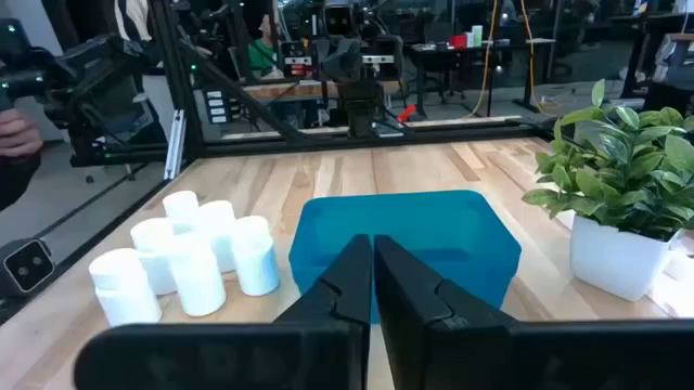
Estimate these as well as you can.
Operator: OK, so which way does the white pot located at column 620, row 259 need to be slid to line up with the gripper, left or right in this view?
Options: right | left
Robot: left
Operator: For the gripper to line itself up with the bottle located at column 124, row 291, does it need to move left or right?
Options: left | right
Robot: left
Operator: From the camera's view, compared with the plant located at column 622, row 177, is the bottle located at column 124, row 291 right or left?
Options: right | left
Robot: left
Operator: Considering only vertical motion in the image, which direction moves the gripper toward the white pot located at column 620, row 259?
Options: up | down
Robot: down
